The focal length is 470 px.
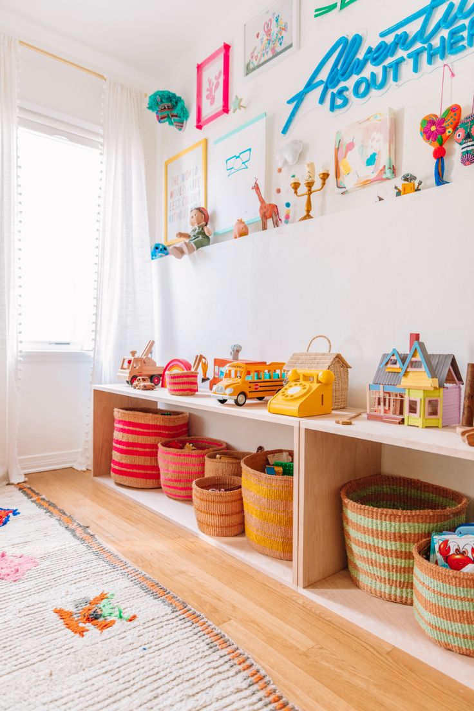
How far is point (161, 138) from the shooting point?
9.70 ft

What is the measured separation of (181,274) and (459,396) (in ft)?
5.43

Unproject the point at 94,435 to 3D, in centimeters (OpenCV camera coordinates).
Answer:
(-74, 41, 241)

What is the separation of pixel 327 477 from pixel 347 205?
1023mm

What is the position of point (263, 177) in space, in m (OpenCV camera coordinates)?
(0.12, -0.81, 2.14)

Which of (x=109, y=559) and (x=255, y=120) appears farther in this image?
(x=255, y=120)

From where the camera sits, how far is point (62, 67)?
2629 mm

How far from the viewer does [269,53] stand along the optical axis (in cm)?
213

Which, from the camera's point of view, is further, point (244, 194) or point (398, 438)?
point (244, 194)

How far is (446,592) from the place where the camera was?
1.02 metres

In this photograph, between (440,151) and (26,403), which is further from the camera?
(26,403)

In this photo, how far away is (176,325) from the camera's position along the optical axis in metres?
2.62

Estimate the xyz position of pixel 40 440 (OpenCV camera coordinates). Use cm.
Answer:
(-109, 47, 260)

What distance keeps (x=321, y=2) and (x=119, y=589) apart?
2286 millimetres

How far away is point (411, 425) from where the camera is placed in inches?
48.9

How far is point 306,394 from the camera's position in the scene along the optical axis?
142 cm

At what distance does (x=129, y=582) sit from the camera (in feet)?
4.49

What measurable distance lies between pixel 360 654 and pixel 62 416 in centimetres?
209

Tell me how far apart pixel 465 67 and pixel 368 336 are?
2.87 feet

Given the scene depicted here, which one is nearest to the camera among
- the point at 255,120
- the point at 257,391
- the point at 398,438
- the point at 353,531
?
the point at 398,438

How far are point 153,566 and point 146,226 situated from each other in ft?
6.52

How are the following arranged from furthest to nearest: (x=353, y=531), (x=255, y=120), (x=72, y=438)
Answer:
(x=72, y=438) > (x=255, y=120) > (x=353, y=531)

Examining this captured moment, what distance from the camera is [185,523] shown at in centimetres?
178
